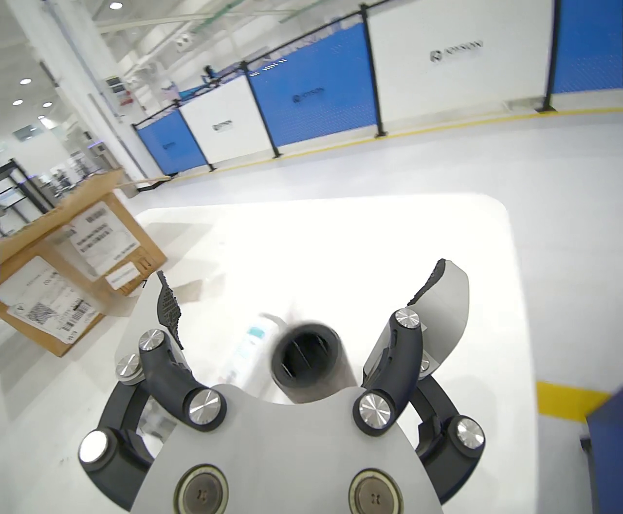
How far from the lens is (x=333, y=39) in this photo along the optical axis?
2251mm

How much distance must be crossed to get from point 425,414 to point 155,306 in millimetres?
108

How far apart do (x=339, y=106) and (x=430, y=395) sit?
10.364 feet

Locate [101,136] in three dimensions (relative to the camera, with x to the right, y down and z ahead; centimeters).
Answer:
(-356.3, -212.6, 412.7)

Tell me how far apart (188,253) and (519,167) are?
2.033 metres

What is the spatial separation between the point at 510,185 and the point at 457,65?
1.499 metres

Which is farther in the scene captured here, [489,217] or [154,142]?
[154,142]

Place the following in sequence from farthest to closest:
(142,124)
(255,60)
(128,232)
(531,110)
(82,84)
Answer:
(142,124)
(82,84)
(255,60)
(531,110)
(128,232)

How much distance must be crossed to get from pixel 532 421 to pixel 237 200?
104.21 inches

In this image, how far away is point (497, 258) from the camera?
0.231 m

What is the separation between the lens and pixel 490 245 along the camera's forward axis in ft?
0.807

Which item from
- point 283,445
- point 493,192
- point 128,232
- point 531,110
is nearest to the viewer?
point 283,445

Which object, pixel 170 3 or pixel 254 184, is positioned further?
pixel 170 3

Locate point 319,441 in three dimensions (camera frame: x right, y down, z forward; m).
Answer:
(0.005, 0.044, 0.053)

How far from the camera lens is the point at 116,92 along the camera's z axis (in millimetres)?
3998

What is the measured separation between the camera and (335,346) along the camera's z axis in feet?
0.483

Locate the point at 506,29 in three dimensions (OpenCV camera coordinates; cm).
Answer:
(180.2, -188.6, 165.7)

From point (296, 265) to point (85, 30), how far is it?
5.701 m

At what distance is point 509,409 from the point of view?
5.64 inches

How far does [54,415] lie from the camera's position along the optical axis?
0.261 meters

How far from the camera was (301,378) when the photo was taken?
0.469ft

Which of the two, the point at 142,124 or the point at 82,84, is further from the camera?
the point at 142,124

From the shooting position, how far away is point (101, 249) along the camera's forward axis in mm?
378
